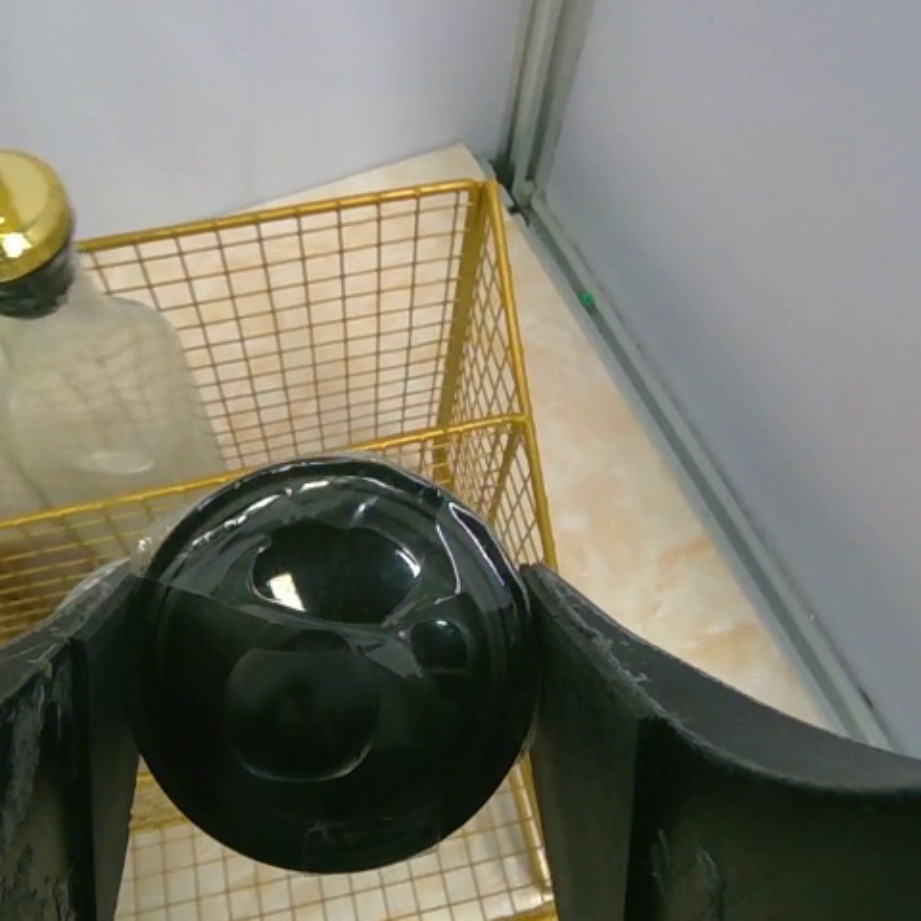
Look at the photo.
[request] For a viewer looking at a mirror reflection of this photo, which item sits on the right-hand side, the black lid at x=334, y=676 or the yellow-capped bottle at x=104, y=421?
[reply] the yellow-capped bottle
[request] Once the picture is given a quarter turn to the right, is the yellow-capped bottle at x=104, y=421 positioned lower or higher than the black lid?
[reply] higher
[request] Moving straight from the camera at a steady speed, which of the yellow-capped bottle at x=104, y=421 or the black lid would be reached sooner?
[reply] the black lid
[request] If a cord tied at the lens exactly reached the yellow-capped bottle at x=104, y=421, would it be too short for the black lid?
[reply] no
